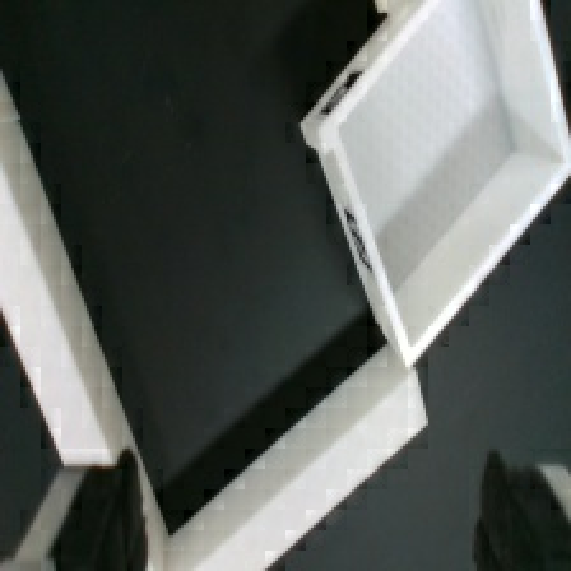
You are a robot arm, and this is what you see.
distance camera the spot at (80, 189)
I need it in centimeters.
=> 20.7 cm
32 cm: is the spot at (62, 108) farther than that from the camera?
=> no
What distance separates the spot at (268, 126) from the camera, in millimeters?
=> 218 mm
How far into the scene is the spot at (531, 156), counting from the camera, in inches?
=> 8.9 in
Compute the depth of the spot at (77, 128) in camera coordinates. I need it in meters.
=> 0.203 m
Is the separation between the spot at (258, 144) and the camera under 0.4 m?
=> yes
